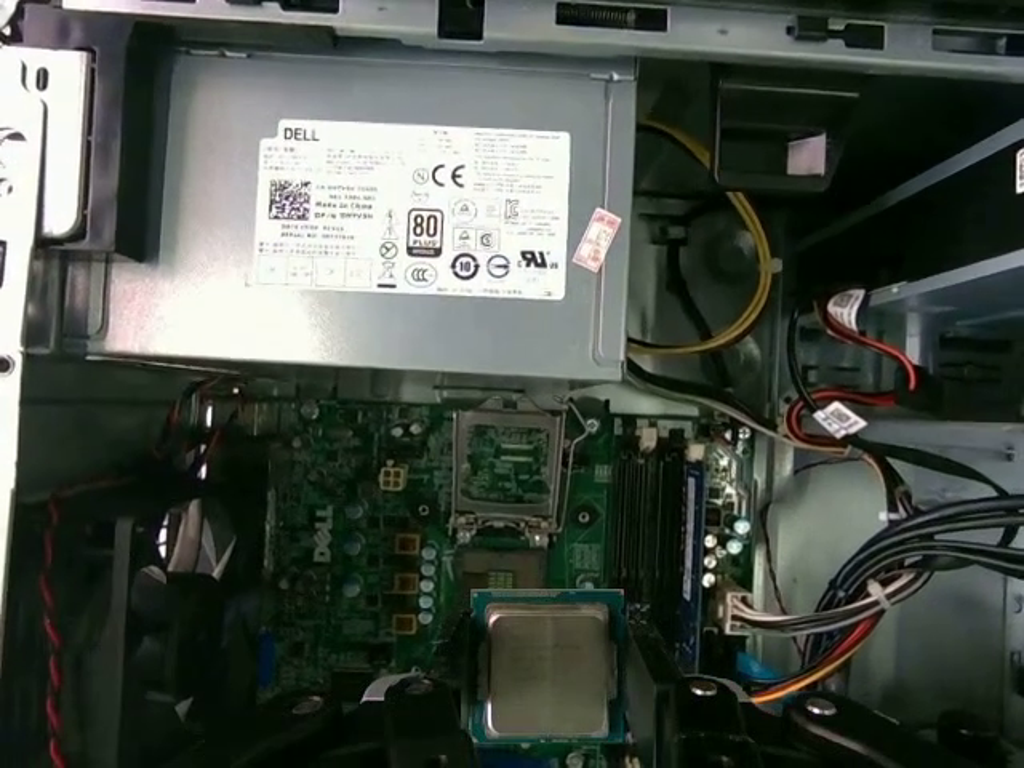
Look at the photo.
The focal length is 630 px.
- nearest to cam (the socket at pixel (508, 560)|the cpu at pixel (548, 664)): the cpu
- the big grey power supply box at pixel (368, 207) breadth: 8 cm
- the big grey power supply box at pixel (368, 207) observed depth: 16 cm
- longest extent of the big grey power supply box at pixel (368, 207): 12 cm
